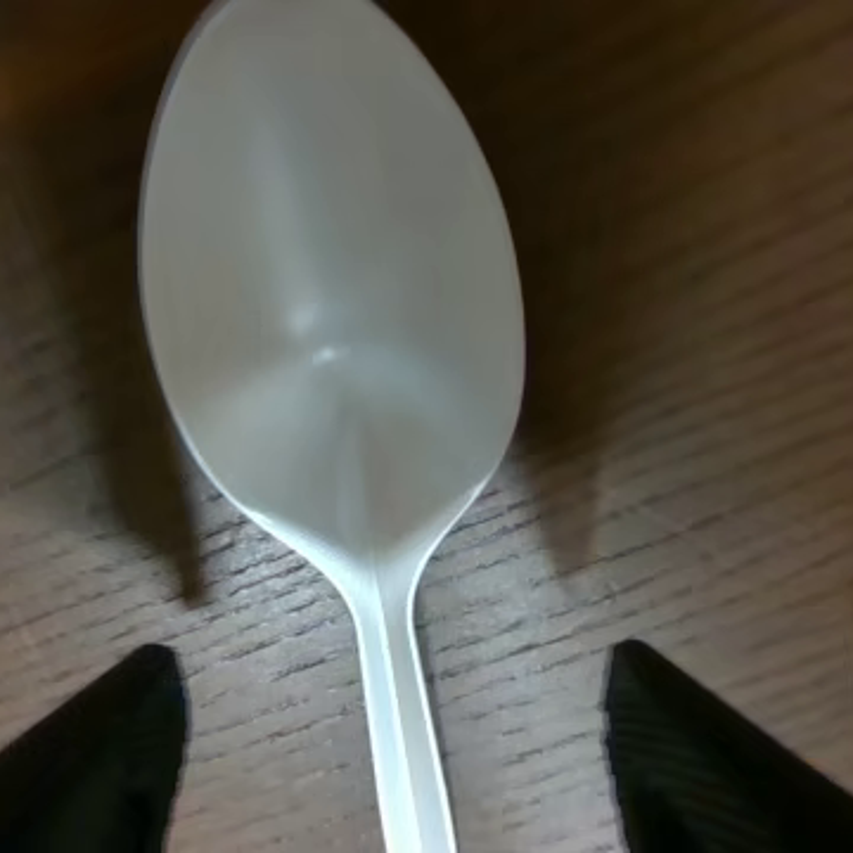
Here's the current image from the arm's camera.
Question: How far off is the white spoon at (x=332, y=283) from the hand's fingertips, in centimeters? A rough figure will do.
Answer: 5

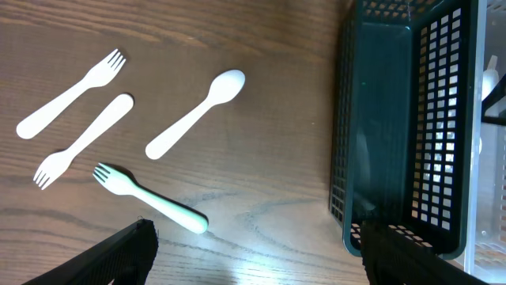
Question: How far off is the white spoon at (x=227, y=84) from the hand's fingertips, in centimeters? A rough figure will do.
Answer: 26

